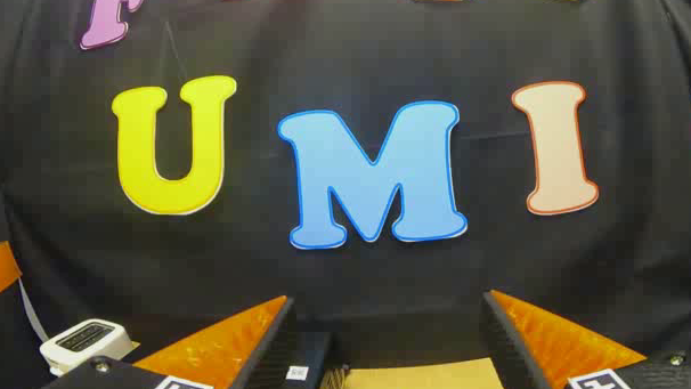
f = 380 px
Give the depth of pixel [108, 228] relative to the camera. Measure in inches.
27.9 in
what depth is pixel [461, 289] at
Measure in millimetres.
675 mm
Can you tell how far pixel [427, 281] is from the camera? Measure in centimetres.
68.2 cm
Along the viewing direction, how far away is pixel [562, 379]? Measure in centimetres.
7.7 cm
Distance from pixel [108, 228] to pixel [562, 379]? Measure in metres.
0.873 m
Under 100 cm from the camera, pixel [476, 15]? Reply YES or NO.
YES
